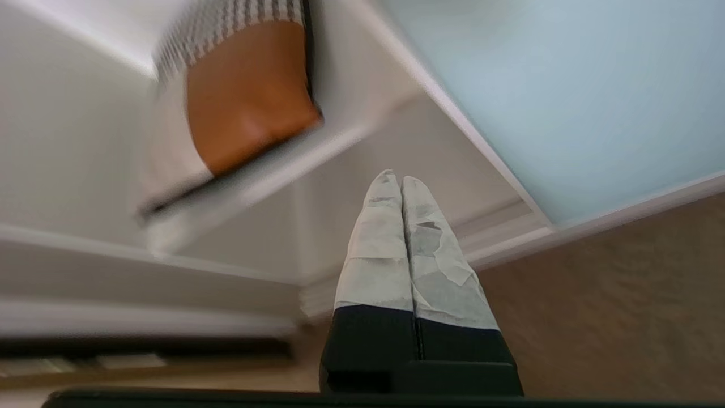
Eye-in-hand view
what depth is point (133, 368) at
approximately 774 mm

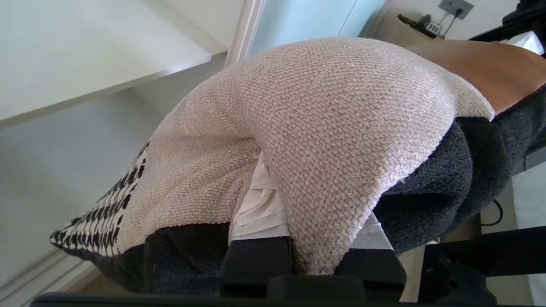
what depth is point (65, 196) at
approximately 888 mm

